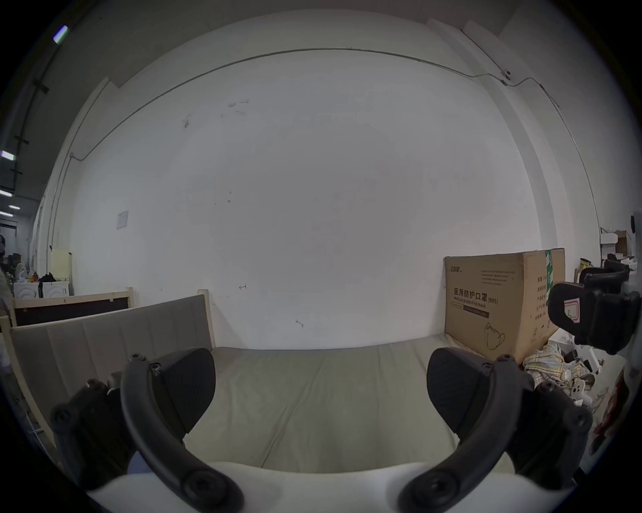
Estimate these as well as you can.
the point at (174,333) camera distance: 0.69 metres
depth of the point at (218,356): 0.89 metres
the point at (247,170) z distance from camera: 1.10 metres
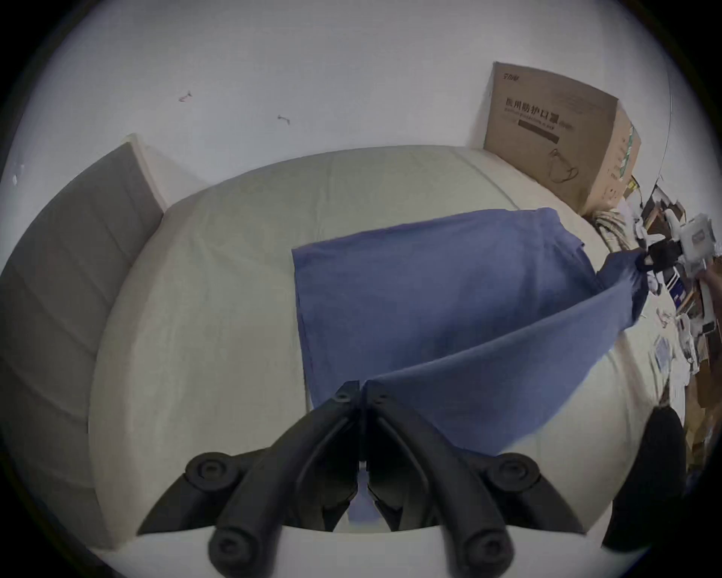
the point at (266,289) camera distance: 0.30 metres
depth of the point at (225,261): 0.34 metres
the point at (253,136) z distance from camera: 0.58 metres
